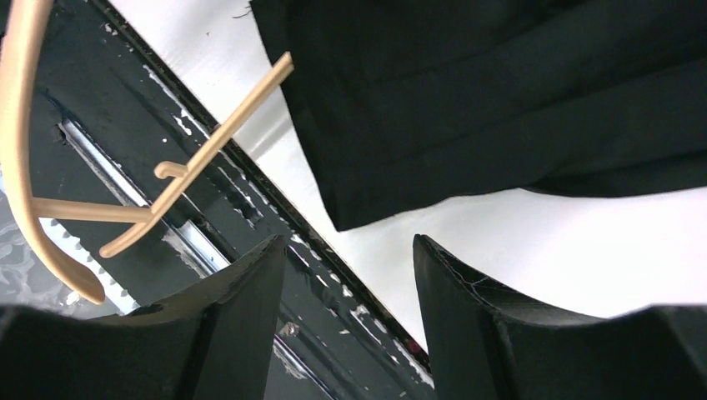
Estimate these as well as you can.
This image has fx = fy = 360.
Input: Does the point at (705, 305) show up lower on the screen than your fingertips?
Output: Yes.
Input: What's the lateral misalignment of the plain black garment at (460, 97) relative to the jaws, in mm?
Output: Right by 65 millimeters.
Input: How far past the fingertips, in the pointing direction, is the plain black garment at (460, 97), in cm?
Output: 9.8 centimeters.
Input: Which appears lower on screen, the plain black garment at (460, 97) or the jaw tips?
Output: The jaw tips.
